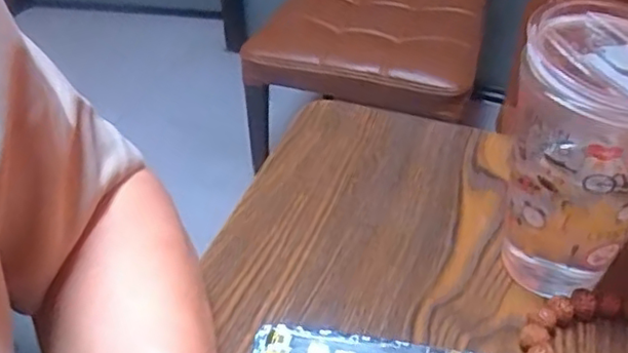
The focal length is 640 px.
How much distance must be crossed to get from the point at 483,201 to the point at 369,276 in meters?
0.11

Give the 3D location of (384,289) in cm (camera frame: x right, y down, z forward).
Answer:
(4.3, 6.9, 40.0)

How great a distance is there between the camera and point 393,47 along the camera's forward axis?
1288mm

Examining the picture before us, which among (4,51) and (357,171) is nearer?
(4,51)

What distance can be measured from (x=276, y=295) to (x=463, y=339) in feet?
0.37

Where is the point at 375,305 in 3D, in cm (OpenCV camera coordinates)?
(3.6, 7.7, 39.0)

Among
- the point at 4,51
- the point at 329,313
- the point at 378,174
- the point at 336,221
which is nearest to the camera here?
the point at 4,51

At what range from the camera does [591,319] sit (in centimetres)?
38.0

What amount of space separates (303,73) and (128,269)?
95.7cm

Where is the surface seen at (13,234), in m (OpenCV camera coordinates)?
(-0.138, 0.027, 0.287)

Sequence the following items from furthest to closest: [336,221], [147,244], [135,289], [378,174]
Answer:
[378,174] → [336,221] → [147,244] → [135,289]

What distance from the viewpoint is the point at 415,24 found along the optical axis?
52.30 inches

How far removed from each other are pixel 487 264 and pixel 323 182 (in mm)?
131

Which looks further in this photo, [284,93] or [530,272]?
[284,93]

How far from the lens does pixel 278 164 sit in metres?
0.50

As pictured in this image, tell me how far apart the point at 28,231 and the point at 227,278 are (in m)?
0.14

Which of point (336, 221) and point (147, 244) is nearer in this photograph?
point (147, 244)

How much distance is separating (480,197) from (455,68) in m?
0.75

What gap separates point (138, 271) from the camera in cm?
30.9

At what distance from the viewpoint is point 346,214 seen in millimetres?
453

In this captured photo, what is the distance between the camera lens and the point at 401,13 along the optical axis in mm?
1384

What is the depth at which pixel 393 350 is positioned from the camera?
358 mm

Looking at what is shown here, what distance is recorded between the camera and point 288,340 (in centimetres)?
36.5
